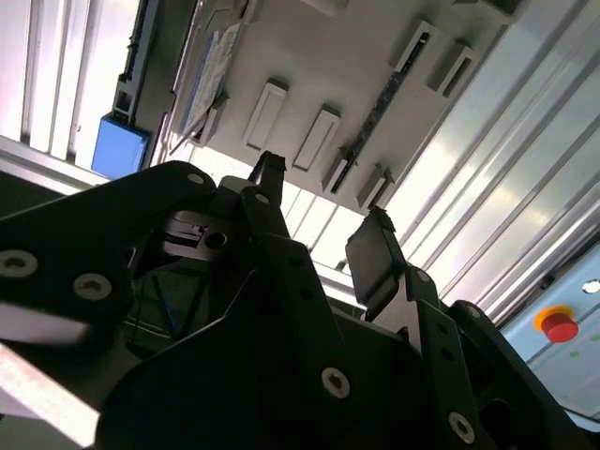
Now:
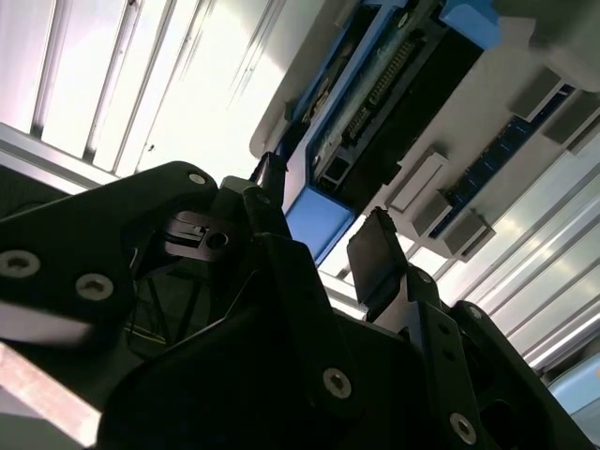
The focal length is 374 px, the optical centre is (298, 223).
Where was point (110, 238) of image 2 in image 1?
on the gripper
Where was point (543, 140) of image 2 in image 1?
[433, 87]
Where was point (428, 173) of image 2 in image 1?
[327, 129]
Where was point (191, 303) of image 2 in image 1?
[197, 297]
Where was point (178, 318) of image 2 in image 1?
[185, 312]
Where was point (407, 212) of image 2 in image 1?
[316, 169]
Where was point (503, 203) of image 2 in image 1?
[411, 154]
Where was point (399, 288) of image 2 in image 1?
on the gripper
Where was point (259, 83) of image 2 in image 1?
hidden
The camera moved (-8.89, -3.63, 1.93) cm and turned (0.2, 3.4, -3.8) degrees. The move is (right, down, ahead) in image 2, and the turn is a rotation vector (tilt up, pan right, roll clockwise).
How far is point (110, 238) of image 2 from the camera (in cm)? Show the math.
Same point in image 1: it moves with the camera, so can't triangulate
Depth by eye ~ 7.2 cm
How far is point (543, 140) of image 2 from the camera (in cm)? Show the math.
Same point in image 1: (433, 87)
Lens distortion: small
With the camera's turn undone = (433, 87) rotated by (-0.2, -3.4, 3.8) degrees = (417, 99)
Disparity in x = 417 - 543 = -126 px
Pixels from centre = 417 - 298 = 119 px
Depth = (focal length * move right - pixels from centre * move ahead) / disparity = (374 * (-8.89) - 119 * 1.93) / (-126) = (-3324.86 - 229.67) / (-126) = -3554.53 / (-126) = 28.2 cm
